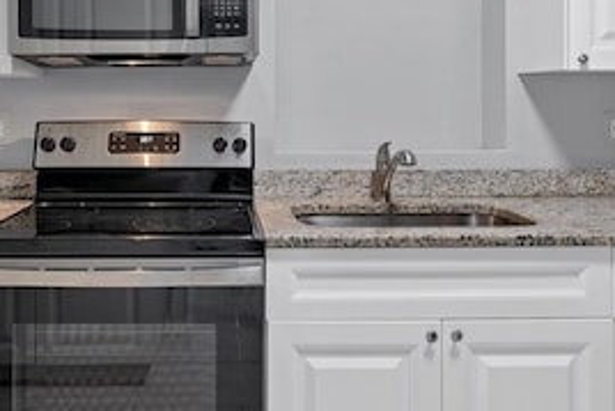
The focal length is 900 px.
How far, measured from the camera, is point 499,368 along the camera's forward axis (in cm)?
231

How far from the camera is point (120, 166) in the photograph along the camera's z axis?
276 cm

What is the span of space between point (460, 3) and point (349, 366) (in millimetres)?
1434

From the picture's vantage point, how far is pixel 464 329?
7.51 ft

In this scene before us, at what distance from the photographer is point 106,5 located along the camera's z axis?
2440 millimetres

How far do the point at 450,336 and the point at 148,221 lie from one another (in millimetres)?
865

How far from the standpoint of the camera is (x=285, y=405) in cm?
226

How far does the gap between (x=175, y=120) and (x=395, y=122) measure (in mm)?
765

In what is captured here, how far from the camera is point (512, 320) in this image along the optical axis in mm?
2299

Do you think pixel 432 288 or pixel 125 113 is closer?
pixel 432 288

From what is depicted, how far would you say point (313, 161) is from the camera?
2958 mm

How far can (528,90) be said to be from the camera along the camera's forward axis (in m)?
3.03

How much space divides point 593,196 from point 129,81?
5.17 feet

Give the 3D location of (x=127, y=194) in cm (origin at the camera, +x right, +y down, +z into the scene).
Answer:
(-56, -4, 277)

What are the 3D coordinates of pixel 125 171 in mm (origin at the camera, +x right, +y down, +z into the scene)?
(-571, -108, 2770)

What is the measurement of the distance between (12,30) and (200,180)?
2.41 ft

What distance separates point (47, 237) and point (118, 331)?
28cm

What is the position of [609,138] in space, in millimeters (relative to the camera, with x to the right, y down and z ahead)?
(1005, -231, 3091)

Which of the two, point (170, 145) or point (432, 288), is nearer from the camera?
point (432, 288)

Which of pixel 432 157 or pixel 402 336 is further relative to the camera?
pixel 432 157

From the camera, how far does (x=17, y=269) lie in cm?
211
